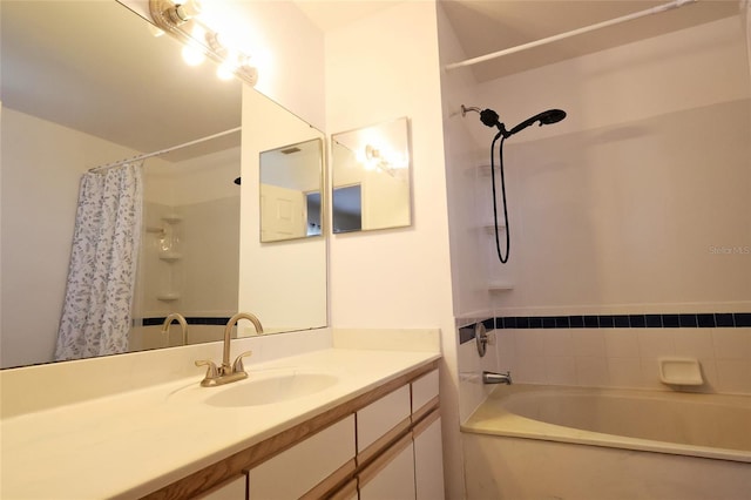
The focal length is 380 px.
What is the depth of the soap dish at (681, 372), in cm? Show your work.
Endpoints: (659, 372), (701, 372)
Real span ≈ 21.7 cm
Span in pixels = 701 - 659 = 42 px
Distance from the camera = focal length · real span / span in pixels = 380 · 21.7 / 42 = 196.3 cm
